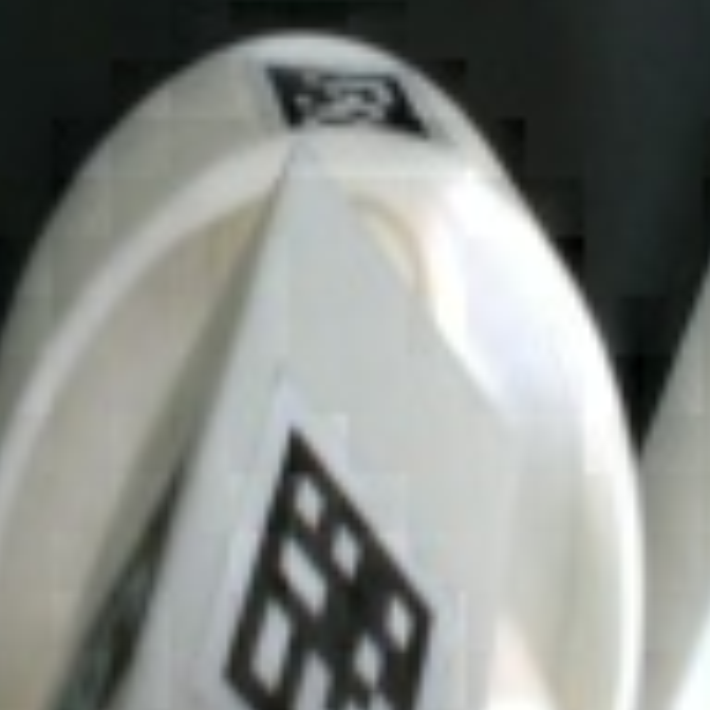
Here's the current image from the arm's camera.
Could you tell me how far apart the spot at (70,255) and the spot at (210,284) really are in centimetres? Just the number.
2.0
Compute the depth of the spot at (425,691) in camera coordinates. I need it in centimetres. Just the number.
12.0
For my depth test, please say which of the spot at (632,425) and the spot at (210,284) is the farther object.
spot at (632,425)
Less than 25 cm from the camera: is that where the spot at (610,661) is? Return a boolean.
True
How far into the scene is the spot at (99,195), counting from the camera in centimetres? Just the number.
16.5
